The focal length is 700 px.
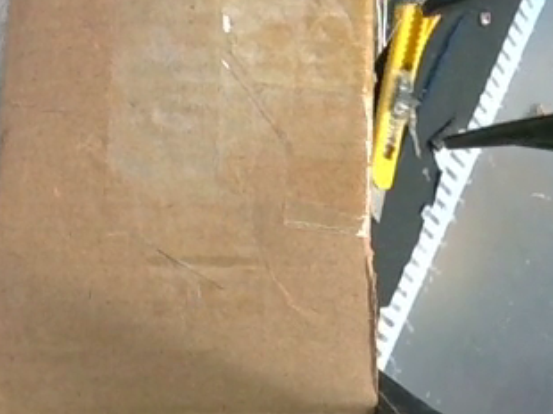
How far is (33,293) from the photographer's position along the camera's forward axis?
100mm

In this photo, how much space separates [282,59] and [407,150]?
1.161 feet

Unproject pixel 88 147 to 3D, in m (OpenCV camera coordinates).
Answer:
(-0.029, -0.009, 0.107)

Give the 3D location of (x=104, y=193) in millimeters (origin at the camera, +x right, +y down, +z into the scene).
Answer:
(-26, -2, 106)

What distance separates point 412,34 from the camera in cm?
45.3

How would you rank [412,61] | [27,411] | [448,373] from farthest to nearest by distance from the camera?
[448,373] → [412,61] → [27,411]

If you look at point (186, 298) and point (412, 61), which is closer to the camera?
point (186, 298)

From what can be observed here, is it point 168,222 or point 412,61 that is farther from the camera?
point 412,61

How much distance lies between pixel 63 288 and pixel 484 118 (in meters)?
0.452

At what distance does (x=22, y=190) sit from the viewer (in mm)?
103

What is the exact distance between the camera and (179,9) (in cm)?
11.5

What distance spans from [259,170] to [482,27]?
42.9 cm

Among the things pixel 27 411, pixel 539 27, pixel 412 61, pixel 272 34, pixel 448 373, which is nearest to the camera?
pixel 27 411

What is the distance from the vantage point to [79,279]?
0.102 metres

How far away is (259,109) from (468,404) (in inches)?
18.09

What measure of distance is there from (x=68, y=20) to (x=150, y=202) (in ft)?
0.105

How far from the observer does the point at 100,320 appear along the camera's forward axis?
101mm

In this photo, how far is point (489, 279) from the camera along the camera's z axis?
0.526 metres

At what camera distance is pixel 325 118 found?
0.116 meters

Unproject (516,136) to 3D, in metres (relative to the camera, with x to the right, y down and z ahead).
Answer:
(0.093, -0.027, 0.290)

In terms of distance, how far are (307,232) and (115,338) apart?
0.034 meters

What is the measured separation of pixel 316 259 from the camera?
0.362ft

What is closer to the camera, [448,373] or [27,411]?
[27,411]
